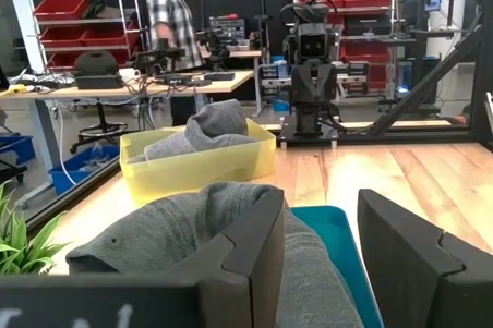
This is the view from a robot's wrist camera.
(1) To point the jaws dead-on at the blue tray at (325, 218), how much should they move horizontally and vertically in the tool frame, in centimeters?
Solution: Right: 2.3 centimeters / down: 13.2 centimeters
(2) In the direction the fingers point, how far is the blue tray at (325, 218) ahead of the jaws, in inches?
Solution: 8.2 inches
